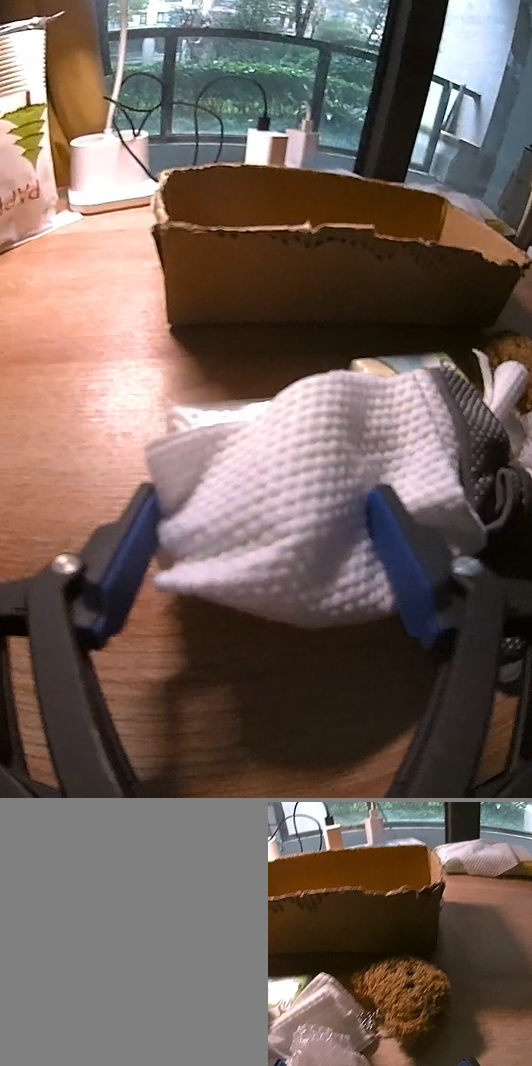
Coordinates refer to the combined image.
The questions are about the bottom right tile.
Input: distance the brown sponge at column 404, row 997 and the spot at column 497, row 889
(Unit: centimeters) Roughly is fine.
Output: 26 centimeters
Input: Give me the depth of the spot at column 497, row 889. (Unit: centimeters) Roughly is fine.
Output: 35 centimeters
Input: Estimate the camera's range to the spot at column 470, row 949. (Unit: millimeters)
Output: 236 millimeters
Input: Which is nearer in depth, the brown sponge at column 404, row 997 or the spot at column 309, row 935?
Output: The brown sponge at column 404, row 997
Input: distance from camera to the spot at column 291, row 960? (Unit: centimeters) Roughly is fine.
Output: 23 centimeters
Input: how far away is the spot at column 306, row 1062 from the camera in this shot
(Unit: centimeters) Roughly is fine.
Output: 11 centimeters
